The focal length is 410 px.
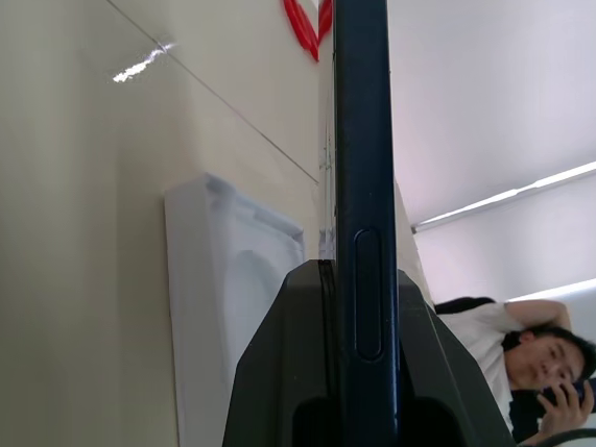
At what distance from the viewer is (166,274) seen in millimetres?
180

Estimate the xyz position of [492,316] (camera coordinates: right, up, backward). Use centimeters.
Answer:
(48.0, -22.9, -100.2)

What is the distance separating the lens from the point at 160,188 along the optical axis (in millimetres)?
199

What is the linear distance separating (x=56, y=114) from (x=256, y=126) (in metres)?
0.18

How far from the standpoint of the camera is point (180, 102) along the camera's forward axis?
9.63 inches

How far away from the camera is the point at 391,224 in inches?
2.47

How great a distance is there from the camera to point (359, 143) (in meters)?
0.07

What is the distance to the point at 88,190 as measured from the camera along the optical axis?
6.41 inches

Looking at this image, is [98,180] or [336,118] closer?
[336,118]

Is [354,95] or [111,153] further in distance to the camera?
[111,153]

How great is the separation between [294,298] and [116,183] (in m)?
0.13

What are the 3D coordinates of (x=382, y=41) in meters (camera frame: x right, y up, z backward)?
(0.014, 0.031, -0.070)

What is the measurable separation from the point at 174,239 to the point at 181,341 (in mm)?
46

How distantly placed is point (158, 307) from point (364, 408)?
13.0 cm

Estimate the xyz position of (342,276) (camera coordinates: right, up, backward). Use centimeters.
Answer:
(0.7, -0.8, -6.2)

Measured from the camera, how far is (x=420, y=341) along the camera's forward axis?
0.07m

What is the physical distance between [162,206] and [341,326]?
0.15m

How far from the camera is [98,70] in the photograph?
0.20 metres

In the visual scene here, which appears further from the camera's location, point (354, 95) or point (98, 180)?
point (98, 180)

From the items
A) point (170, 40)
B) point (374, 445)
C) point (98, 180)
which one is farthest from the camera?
point (170, 40)

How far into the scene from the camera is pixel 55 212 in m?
0.15

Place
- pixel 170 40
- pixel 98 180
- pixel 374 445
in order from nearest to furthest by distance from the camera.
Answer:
pixel 374 445 → pixel 98 180 → pixel 170 40
